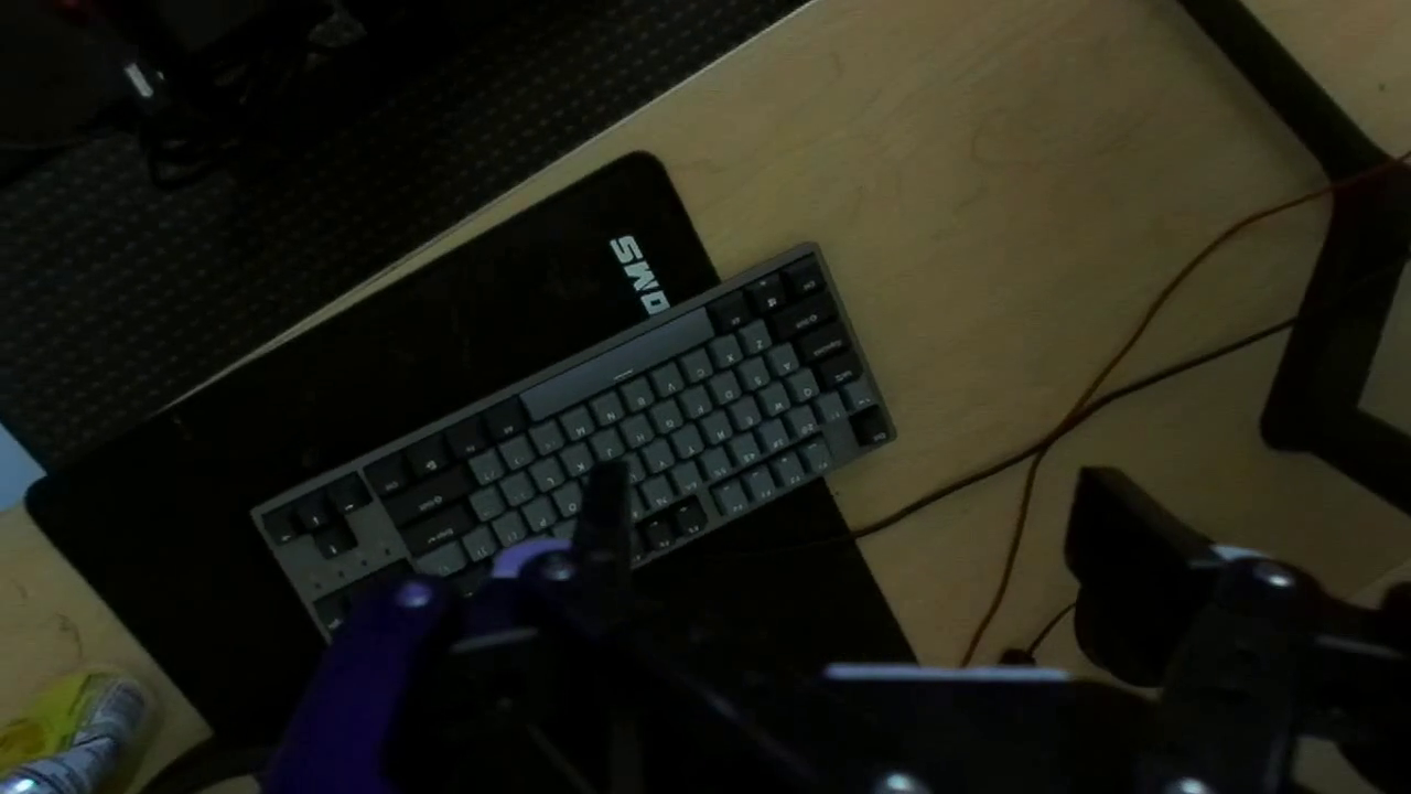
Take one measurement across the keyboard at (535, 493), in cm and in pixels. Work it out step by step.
Physical size ≈ 35.1 cm
Edge pixels: (305, 604), (855, 341)
Apparent size = √((855 − 305)² + (604 − 341)²) = 610 px
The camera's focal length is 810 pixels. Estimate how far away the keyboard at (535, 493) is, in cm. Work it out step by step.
Distance = focal length × physical size / apparent size = 810 × 35.1 / 610 = 46.6 cm
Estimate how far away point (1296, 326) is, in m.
0.569
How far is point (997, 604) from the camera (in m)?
0.575
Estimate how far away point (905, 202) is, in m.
0.500
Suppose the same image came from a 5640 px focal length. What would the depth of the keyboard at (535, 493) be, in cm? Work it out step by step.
Distance = focal length × physical size / apparent size = 5640 × 35.1 / 610 = 324.5 cm
